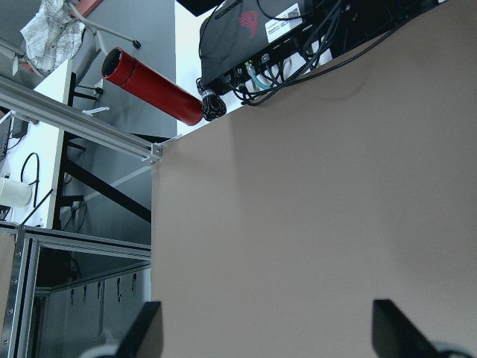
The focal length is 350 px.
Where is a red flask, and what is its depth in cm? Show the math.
Location: (152, 85)
Edge pixels: (105, 58), (199, 121)
Size in pixels = √((199 - 105)² + (121 - 58)²) = 113 px
Physical size ≈ 24.2 cm
Distance = focal length · physical size / size in pixels = 350 · 24.2 / 113 = 75.0 cm
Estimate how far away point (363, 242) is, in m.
0.467
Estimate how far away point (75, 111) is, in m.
0.697
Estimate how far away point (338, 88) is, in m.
0.554
